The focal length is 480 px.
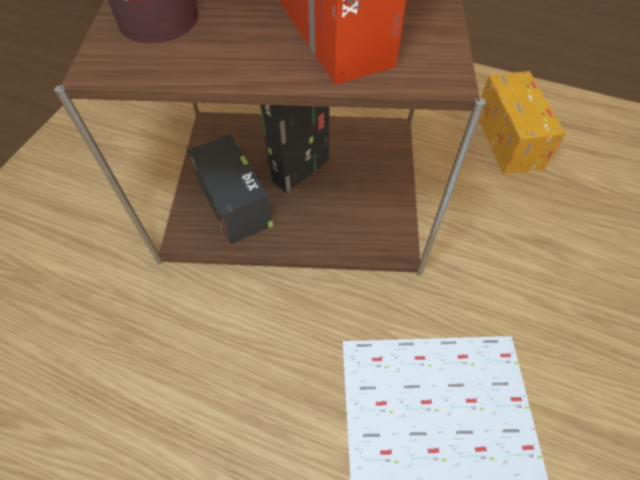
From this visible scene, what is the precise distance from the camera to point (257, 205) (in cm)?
62.0

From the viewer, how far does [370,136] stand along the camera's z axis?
0.766m

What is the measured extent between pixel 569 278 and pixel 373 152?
1.084ft

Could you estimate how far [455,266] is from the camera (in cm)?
65.0

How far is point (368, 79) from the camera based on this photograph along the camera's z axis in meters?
0.411

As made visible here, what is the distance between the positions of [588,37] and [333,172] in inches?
89.27

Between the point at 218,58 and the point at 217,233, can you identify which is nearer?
the point at 218,58

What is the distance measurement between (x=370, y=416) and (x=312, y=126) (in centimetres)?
37.5

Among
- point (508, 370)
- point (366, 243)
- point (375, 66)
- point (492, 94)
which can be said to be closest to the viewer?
point (375, 66)

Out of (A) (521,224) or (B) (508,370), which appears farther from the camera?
(A) (521,224)

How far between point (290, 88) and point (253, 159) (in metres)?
0.345

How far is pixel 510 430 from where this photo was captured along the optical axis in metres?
0.537

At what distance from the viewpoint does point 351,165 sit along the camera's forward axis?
73.4 cm

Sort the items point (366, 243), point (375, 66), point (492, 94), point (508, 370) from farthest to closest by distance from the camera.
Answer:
point (492, 94)
point (366, 243)
point (508, 370)
point (375, 66)

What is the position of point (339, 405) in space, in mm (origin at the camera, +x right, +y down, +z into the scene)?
(23, 191, 553)

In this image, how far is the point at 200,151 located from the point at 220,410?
0.337 m

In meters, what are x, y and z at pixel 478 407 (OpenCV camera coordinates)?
(0.182, 0.192, 0.551)

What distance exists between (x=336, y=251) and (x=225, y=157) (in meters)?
0.197

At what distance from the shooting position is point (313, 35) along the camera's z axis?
1.357 ft

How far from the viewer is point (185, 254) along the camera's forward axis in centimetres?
65.1

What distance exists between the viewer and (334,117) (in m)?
0.789

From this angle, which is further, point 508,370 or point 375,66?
point 508,370

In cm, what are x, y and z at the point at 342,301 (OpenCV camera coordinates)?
(2.9, 8.0, 62.4)
